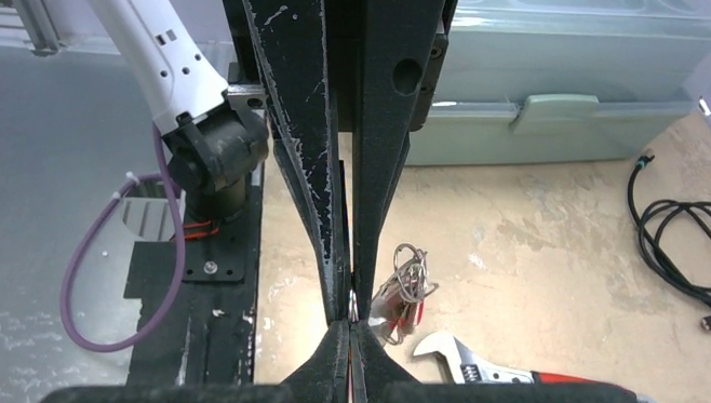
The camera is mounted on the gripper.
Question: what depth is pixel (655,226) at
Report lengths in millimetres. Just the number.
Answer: 614

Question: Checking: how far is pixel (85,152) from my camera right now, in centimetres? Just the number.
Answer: 55.8

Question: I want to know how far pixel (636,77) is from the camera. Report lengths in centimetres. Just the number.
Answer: 54.9

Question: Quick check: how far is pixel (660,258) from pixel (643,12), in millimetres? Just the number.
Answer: 289

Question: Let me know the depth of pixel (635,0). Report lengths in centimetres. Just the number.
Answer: 52.6

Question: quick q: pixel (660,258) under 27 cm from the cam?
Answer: Nope.

